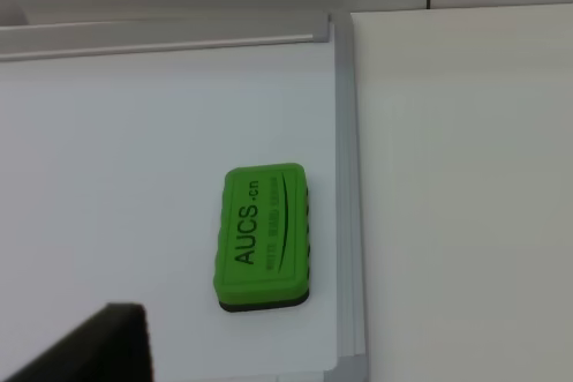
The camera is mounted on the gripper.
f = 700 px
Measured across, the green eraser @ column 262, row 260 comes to 6 centimetres.
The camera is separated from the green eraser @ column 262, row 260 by 43 centimetres.
